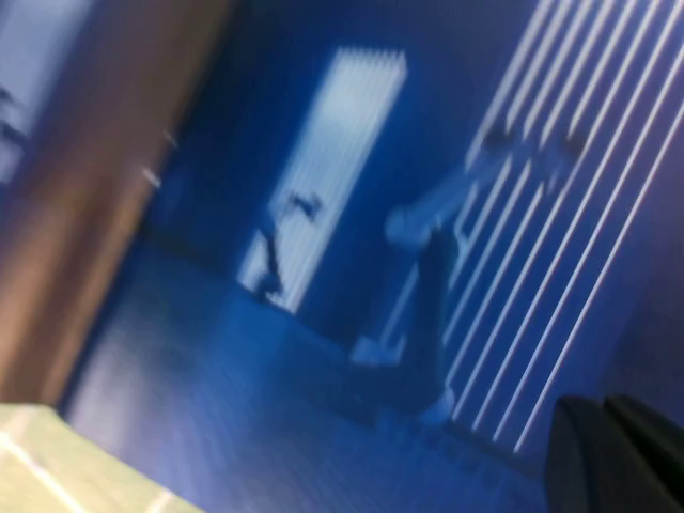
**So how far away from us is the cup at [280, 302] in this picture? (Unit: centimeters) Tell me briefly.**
I can't spot any cup.

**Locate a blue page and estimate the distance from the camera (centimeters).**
[353, 214], 16.7 centimeters

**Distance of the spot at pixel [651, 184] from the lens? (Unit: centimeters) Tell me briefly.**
15.1 centimeters from the camera.

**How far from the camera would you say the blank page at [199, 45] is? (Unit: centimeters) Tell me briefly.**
I can't find the blank page in this picture.

